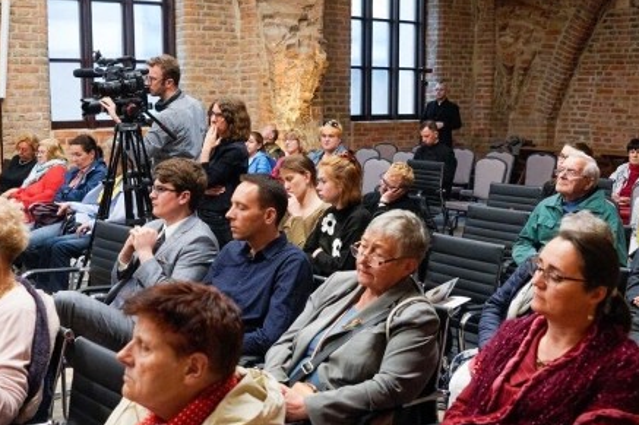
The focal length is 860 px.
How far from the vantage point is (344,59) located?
434 inches

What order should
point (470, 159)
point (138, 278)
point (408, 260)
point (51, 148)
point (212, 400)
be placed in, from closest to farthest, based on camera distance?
point (212, 400) < point (408, 260) < point (138, 278) < point (51, 148) < point (470, 159)

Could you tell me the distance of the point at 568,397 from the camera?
2.12 m

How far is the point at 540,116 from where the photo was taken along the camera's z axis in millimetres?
12297

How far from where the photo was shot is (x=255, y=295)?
10.9ft

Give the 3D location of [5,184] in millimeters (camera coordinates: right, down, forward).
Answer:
(-2846, -251, 7708)

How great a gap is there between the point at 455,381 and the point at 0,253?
4.79 ft

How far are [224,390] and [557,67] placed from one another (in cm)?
1114

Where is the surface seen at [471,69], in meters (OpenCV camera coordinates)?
(2.20, -2.08, 12.61)

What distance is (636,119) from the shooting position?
11446 mm

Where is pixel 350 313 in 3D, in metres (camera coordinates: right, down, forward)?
(0.10, 0.33, 2.83)

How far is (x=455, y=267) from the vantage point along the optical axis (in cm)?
427

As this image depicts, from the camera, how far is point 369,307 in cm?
275

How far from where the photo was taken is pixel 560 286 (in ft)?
7.30

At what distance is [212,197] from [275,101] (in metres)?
5.38

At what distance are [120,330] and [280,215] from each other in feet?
2.49

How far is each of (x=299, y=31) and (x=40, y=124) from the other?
127 inches

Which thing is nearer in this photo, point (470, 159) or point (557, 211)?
point (557, 211)

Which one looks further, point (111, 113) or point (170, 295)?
point (111, 113)

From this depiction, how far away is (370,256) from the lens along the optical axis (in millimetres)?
2737

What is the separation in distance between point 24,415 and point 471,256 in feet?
7.81

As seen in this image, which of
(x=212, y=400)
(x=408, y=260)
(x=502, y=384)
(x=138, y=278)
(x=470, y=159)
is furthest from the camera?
(x=470, y=159)

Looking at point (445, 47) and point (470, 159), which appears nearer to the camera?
point (470, 159)
